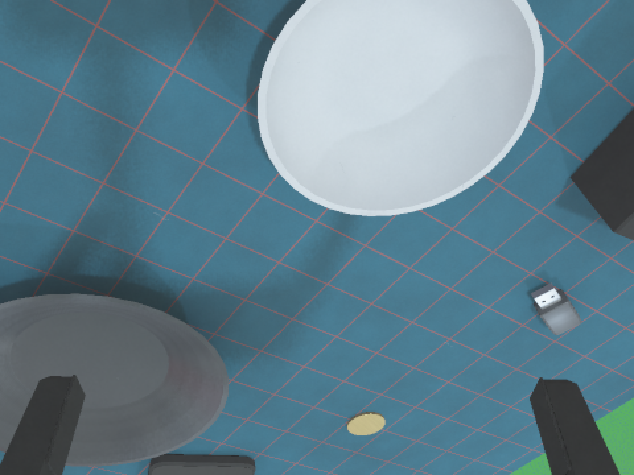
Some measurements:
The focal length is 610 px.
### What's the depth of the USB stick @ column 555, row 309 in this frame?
approximately 13.3 inches

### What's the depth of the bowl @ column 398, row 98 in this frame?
approximately 9.6 inches

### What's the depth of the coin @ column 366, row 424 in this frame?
approximately 15.9 inches

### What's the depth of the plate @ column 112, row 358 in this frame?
approximately 12.7 inches

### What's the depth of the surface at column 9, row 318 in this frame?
approximately 11.0 inches

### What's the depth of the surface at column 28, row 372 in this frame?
approximately 12.6 inches

